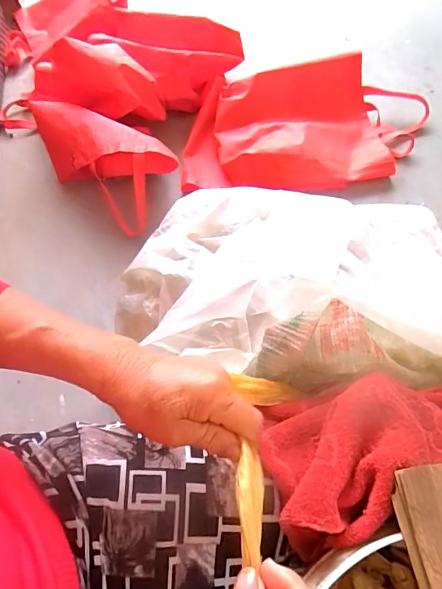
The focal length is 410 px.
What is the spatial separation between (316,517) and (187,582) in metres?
0.125

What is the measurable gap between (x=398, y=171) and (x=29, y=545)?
99.1cm

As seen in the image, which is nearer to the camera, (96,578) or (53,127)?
(96,578)

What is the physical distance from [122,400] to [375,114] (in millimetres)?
1062

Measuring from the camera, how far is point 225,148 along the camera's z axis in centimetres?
98.2

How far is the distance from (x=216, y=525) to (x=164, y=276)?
1.073ft

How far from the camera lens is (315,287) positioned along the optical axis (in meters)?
0.445

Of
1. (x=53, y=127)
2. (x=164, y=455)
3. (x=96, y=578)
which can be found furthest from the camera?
(x=53, y=127)

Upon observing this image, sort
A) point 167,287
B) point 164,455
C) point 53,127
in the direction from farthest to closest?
point 53,127 → point 167,287 → point 164,455

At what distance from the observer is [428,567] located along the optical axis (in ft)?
0.970

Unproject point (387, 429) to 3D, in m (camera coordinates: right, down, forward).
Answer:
(0.154, 0.125, 0.382)

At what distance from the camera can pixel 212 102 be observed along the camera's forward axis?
1.058 m

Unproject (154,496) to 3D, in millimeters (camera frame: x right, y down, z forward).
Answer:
(-59, 176, 359)

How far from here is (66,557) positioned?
30.6 centimetres

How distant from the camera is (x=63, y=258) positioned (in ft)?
2.996

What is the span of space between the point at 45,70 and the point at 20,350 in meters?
0.940

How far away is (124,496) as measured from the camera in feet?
1.166

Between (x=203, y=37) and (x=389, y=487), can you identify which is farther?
(x=203, y=37)

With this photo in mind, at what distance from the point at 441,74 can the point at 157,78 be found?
0.811m

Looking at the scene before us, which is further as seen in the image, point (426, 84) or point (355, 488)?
point (426, 84)

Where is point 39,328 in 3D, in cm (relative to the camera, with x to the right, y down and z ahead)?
(-13.7, 2.6, 30.9)

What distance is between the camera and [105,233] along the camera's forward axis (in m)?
0.923

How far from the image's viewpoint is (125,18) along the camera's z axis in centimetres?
113.8
